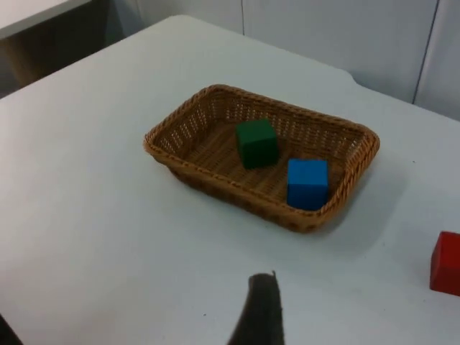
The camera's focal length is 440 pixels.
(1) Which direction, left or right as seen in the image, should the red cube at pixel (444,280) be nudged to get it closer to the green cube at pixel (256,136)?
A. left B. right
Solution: A
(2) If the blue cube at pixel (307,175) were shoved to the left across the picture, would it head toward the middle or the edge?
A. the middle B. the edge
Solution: A
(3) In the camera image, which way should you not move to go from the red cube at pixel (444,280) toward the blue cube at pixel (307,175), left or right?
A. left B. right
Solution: B
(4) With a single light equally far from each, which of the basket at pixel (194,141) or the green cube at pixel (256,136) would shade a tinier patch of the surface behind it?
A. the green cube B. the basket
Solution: A
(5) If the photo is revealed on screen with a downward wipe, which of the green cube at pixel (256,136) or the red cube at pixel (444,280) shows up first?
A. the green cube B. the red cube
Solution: A
